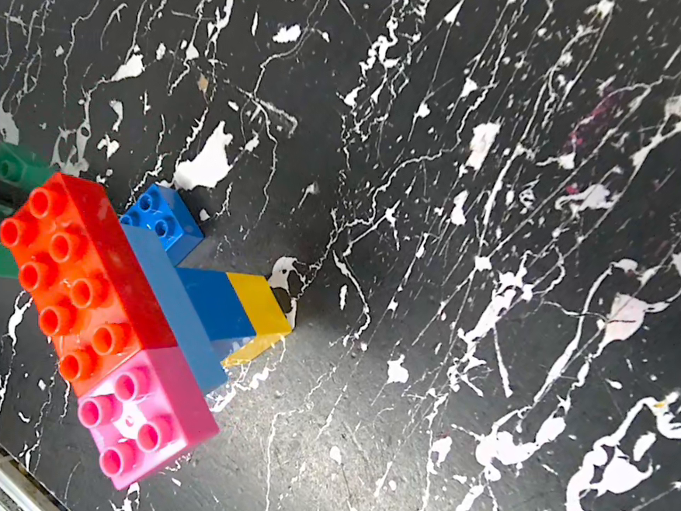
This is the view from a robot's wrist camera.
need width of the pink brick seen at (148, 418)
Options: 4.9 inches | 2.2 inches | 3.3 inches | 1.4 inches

1.4 inches

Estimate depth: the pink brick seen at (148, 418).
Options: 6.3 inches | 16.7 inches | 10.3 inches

6.3 inches

